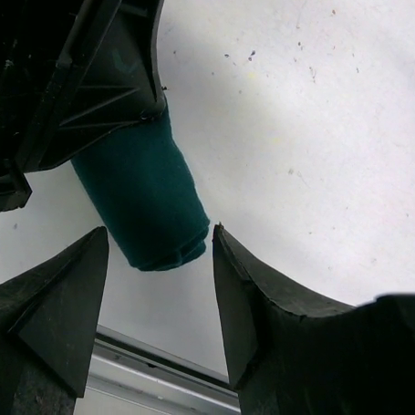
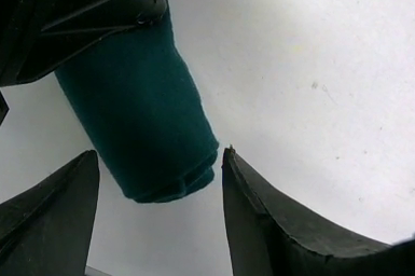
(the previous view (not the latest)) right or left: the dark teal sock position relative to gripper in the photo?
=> left
